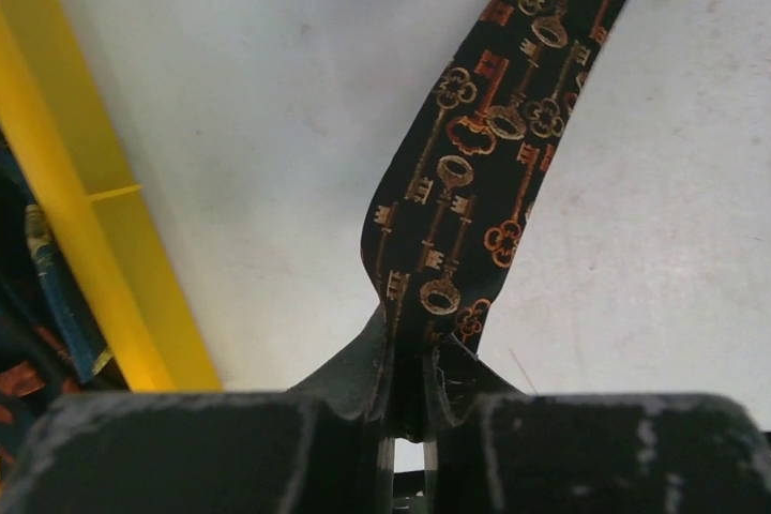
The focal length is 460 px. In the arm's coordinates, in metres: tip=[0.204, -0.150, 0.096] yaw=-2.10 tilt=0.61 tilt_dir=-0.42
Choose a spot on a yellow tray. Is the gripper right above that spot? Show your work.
Yellow tray: at (21, 48)
Where the gripper would land: (425, 244)
Offset right in the image ~ -0.157 m
Offset up in the image ~ 0.088 m
Image right, in the arm's axes = (cos(yaw), sin(yaw)) = (cos(-2.10), sin(-2.10)) = (-0.505, -0.863)
Image up, in the arm's axes = (-sin(yaw), cos(yaw)) = (0.863, -0.505)
Move = offset right * image right + offset up * image up = -0.157 * (-0.505, -0.863) + 0.088 * (0.863, -0.505) = (0.155, 0.091) m
Goal = tip + move = (0.204, -0.150) + (0.155, 0.091) = (0.359, -0.059) m
Length of the move = sqrt(0.155**2 + 0.091**2) = 0.180 m
Lined up (within 0.02 m)? 0.180 >= 0.02, so no
